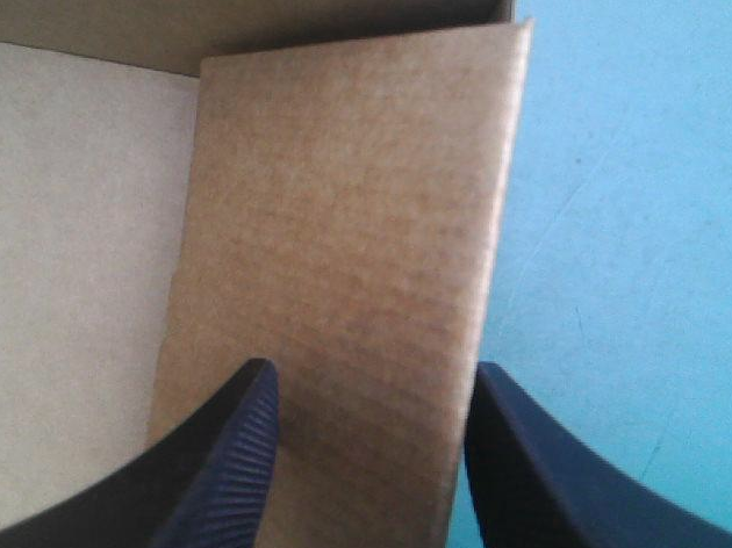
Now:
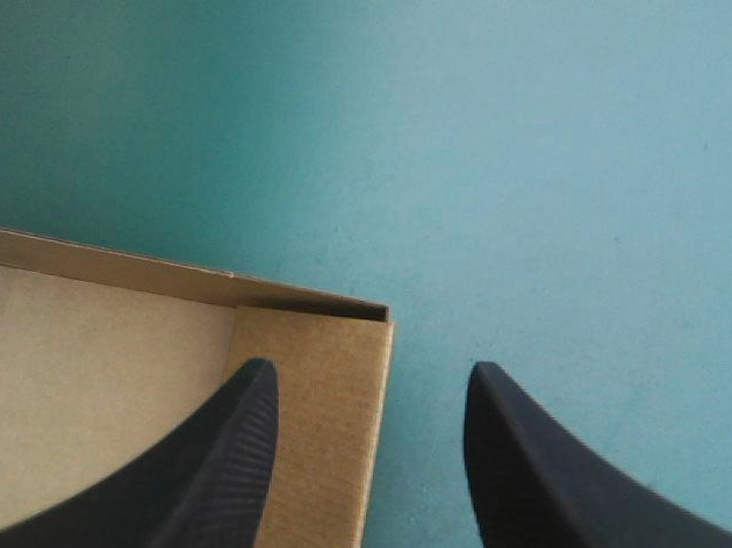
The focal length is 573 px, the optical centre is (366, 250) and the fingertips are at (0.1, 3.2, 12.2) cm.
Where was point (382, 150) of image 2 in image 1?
out of view
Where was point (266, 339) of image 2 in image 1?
[250, 113]
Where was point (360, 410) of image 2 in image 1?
[445, 244]
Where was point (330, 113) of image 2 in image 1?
out of view
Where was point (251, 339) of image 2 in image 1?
[226, 118]
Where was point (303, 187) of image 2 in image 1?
out of view
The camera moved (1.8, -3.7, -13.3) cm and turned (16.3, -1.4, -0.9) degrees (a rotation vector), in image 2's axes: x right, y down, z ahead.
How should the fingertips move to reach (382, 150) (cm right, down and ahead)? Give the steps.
Match in image 1: out of view, so can't triangulate
Estimated depth: about 35.3 cm
Right of the camera = (x - centre x) * depth / focal length = (382 - 366) * 35.3 / 573 = 1.0 cm
Down from the camera = (y - centre y) * depth / focal length = (150 - 250) * 35.3 / 573 = -6.2 cm
Offset = (right, down, depth) - fingertips = (1.0, -6.2, 35.3) - (0.1, 3.2, 12.2) = (0.9, -9.4, 23.1) cm
Between the fingers? no
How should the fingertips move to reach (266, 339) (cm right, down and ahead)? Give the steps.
Match in image 1: (250, 113)
Lens distortion: small
Without the rotation = (250, 113) rotated by (-16.3, 1.4, 0.9) degrees = (268, 277)
Disparity in y = 277 - 339 = -62 px
Pixels from centre = 277 - 250 = 27 px
Depth = (focal length * move down - pixels from centre * move ahead) / disparity = (573 * (-3.7) - 27 * (-13.3)) / (-62) = (-2120.1 - (-359.1)) / (-62) = -1761 / (-62) = 28.4 cm
Right of the camera = (x - centre x) * depth / focal length = (266 - 366) * 28.4 / 573 = -5.0 cm
Down from the camera = (y - centre y) * depth / focal length = (339 - 250) * 28.4 / 573 = 4.4 cm
Offset = (right, down, depth) - fingertips = (-5.0, 4.4, 28.4) - (0.1, 3.2, 12.2) = (-5.1, 1.2, 16.2) cm
Between the fingers? no
